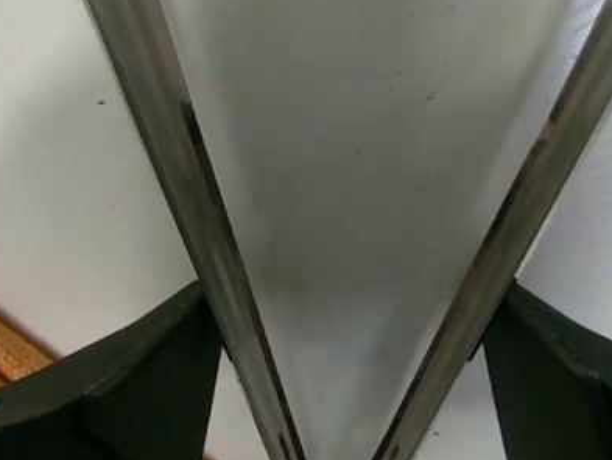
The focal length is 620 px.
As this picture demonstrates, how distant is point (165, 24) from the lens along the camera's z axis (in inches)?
4.66

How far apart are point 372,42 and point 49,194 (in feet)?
0.276

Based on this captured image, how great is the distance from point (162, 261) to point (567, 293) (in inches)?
3.92

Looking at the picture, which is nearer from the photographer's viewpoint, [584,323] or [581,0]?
[581,0]

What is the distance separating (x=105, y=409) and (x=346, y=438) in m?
0.121

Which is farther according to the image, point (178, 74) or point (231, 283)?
point (231, 283)

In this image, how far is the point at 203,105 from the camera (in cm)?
12.8

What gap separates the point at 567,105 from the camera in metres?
0.115

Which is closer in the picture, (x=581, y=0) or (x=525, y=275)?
(x=581, y=0)

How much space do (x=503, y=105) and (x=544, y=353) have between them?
4.9 centimetres

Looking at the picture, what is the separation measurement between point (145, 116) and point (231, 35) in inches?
1.07

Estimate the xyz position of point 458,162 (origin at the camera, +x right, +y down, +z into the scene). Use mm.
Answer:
(32, -14, 127)

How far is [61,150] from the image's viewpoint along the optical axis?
0.140m

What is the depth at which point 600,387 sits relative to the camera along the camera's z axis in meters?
0.079

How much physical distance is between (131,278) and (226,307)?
0.083 feet

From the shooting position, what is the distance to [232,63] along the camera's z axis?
0.397 feet

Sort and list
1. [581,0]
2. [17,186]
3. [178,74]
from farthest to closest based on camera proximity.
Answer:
[17,186]
[178,74]
[581,0]

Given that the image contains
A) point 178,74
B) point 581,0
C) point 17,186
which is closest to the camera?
point 581,0

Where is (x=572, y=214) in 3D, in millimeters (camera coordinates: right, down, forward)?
(59, -3, 131)

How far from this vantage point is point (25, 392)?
0.085 m

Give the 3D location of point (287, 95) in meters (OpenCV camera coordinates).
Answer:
(-0.004, -0.027, 0.123)

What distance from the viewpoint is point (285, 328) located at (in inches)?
6.45

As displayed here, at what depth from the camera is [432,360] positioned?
0.163 meters
